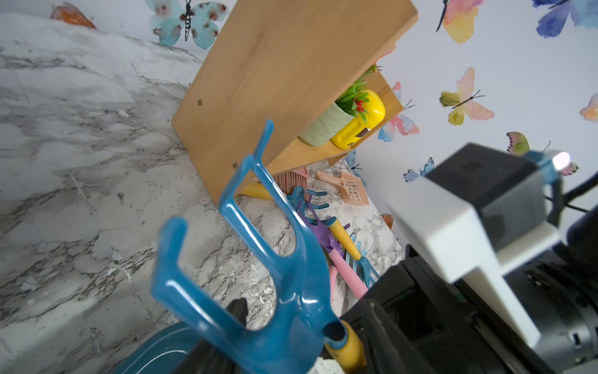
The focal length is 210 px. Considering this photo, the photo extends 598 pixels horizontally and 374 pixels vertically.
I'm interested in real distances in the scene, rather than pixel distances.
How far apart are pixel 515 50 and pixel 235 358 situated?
0.747 metres

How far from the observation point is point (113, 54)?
0.309 metres

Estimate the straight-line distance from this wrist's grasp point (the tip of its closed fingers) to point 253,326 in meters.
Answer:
0.217

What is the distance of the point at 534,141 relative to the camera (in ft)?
1.678

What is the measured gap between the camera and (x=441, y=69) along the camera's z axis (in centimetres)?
55.5

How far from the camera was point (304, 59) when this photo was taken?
0.664ft

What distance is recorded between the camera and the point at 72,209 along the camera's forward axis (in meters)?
0.206

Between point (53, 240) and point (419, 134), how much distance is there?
74.5cm

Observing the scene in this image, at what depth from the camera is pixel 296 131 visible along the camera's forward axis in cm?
22.5

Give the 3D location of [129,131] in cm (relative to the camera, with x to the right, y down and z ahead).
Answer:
(-22.7, -7.3, 27.6)

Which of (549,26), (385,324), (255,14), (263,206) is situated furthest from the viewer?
(549,26)

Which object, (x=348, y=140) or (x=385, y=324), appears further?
(x=348, y=140)

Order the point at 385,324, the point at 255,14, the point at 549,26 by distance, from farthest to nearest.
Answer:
the point at 549,26 → the point at 255,14 → the point at 385,324

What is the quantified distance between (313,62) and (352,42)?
38mm

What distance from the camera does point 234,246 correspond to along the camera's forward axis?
11.82 inches

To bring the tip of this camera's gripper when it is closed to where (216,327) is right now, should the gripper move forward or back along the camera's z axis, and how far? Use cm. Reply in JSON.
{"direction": "back", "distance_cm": 3.2}

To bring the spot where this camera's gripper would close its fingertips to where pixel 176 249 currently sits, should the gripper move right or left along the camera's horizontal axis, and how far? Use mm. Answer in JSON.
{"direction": "left", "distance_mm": 39}

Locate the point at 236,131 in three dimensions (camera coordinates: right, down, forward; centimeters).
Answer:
(-8.1, -6.9, 26.1)

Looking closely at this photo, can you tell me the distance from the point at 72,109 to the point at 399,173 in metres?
0.728

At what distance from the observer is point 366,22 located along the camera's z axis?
0.565 ft

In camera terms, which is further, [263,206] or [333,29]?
[263,206]

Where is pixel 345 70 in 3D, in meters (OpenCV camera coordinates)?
(0.040, -0.102, 0.189)

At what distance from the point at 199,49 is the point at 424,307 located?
546 millimetres

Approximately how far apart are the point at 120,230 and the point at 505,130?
0.796 metres

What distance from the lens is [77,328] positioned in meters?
0.176

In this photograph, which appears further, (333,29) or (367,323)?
(333,29)

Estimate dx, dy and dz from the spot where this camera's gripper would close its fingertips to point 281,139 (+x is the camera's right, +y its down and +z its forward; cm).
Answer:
(-2.3, -10.4, 13.9)
